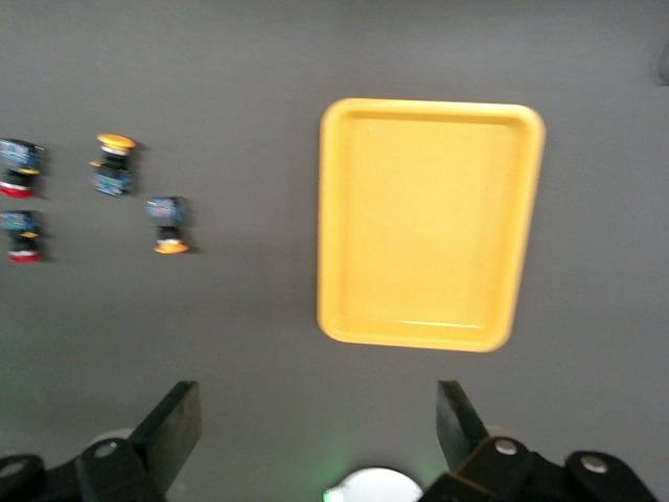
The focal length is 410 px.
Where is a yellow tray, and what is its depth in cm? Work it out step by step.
Position in the image: (429, 183)
Edge pixels: (423, 347), (433, 103)
Size in pixels = sqrt((433 - 423)^2 + (347 - 103)^2) = 244 px
Real size: about 33.4 cm
Depth = focal length * real size / size in pixels = 410 * 33.4 / 244 = 56.1 cm
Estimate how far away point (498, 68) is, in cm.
49.1
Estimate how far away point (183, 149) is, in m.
0.56
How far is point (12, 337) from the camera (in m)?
0.68
